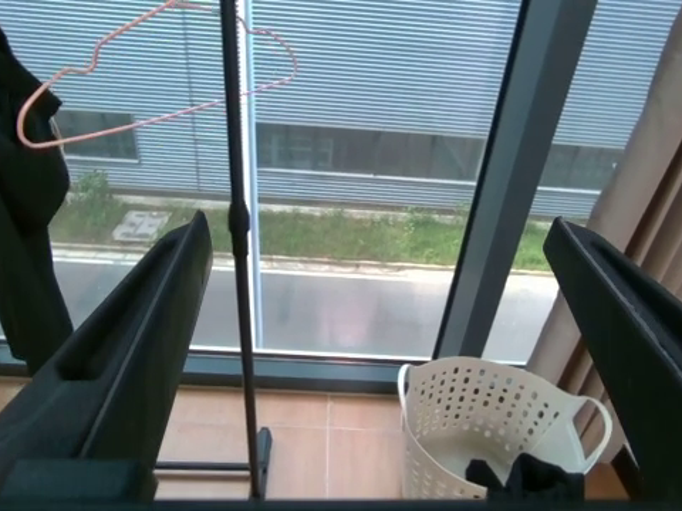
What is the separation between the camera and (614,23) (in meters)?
0.807

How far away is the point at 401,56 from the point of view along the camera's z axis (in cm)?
90.8

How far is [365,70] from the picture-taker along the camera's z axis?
0.918 metres

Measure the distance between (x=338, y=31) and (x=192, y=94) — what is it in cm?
31.1

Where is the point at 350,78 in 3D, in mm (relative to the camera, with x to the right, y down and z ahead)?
(20, -356, 925)

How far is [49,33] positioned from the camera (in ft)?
2.728

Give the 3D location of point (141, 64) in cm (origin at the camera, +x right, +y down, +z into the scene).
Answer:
(-37.8, -36.2, 87.3)

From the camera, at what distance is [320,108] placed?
0.956 m

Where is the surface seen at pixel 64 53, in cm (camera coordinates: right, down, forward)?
(-51.1, -37.5, 85.1)

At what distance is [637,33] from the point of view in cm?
81.5

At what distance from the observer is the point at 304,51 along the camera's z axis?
88.7 cm

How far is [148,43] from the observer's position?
0.854 m

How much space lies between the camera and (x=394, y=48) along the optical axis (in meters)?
0.900
